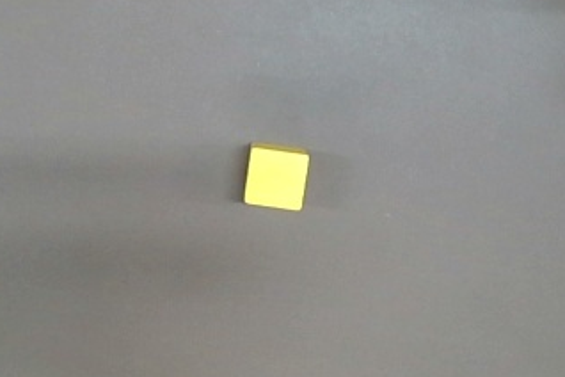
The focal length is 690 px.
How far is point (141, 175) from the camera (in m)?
0.64
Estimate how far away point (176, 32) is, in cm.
61.7
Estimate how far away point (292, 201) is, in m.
0.59
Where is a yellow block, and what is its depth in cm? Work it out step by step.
Location: (278, 168)
Opposite edges: (272, 206), (281, 146)
Apparent span = sqrt((281 - 272)^2 + (206 - 146)^2) = 61 px
Physical span ≈ 5.2 cm
Depth = focal length * physical span / apparent span = 690 * 5.2 / 61 = 58.8 cm
